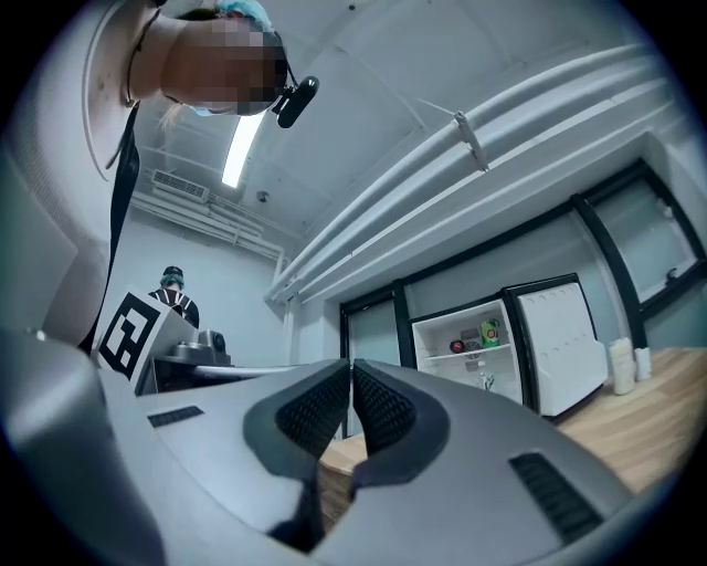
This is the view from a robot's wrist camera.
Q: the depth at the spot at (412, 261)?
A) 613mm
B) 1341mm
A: B)
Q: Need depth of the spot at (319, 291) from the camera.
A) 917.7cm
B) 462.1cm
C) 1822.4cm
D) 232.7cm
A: D)
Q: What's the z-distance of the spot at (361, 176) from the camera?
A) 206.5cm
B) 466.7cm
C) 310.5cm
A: A)
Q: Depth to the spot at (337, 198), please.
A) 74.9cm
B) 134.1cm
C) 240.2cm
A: C)
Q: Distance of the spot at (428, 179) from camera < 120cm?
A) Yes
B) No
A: A)
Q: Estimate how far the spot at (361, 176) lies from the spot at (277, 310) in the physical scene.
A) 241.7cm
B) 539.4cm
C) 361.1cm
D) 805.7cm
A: A)
